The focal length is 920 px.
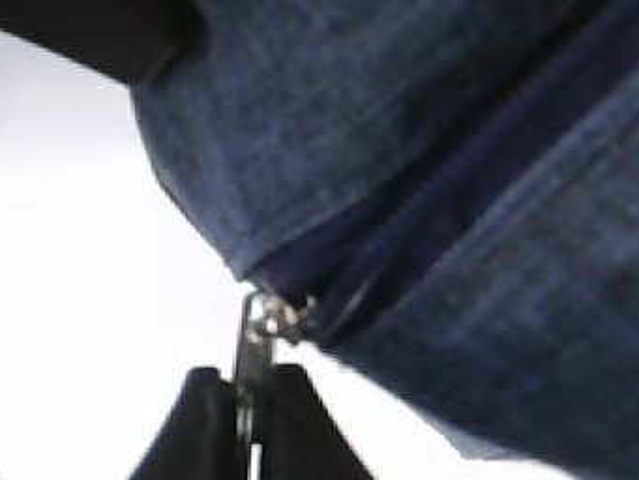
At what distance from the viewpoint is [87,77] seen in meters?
0.286

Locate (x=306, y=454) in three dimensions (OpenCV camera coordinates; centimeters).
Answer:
(-0.1, 2.2, 9.3)

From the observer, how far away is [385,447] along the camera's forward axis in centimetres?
25.8

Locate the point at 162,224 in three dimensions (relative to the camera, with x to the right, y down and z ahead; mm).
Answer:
(-47, -5, 274)

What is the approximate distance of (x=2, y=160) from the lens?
0.931ft

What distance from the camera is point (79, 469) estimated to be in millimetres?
265

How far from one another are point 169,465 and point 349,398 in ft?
0.569

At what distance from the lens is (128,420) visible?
266 mm

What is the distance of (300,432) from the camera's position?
9.7cm

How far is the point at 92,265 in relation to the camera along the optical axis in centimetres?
27.5

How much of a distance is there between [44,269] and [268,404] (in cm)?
19.0

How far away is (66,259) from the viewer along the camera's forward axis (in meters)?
0.276

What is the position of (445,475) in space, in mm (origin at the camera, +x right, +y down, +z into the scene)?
(34, 64, 255)

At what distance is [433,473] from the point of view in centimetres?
25.5
